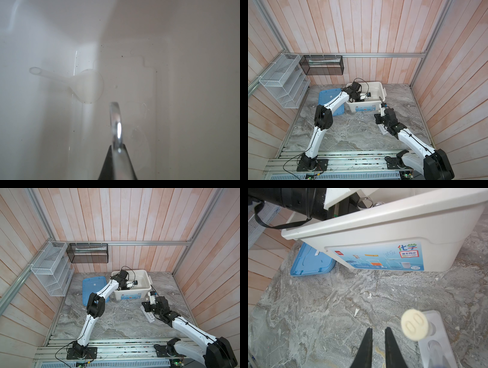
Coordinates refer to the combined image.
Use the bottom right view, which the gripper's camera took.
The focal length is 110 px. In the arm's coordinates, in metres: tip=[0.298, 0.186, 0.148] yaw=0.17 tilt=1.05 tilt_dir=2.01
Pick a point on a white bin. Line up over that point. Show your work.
White bin: pixel (381, 227)
Going straight down, the gripper lands at: (407, 335)
Offset right in the picture ~ 0.014 m (as if seen from straight overhead; perspective puts the point's pixel left of the landing spot)
Offset up in the picture ~ 0.104 m
Picture right, in the arm's axes = (cos(yaw), sin(yaw)) = (cos(0.17), sin(0.17)) = (0.986, 0.169)
Picture up, in the arm's axes = (-sin(yaw), cos(yaw)) = (-0.169, 0.986)
Move = offset right * picture right + offset up * picture up = 0.014 * (0.986, 0.169) + 0.104 * (-0.169, 0.986) = (-0.004, 0.105) m
New position = tip + move = (0.298, 0.186) + (-0.004, 0.105) = (0.294, 0.291) m
Distance to move = sqrt((-0.004)**2 + 0.105**2) = 0.105 m
Lined up already (within 0.02 m)? 0.105 >= 0.02, so no
